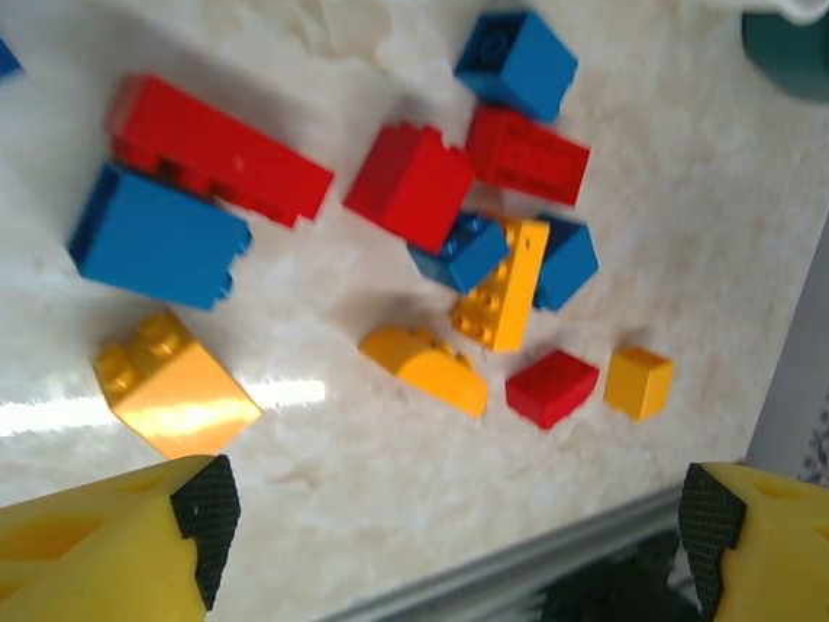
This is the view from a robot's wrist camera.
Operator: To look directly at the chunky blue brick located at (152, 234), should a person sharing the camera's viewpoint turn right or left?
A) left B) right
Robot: A) left
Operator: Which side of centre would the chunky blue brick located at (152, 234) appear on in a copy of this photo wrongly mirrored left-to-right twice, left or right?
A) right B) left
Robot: B) left
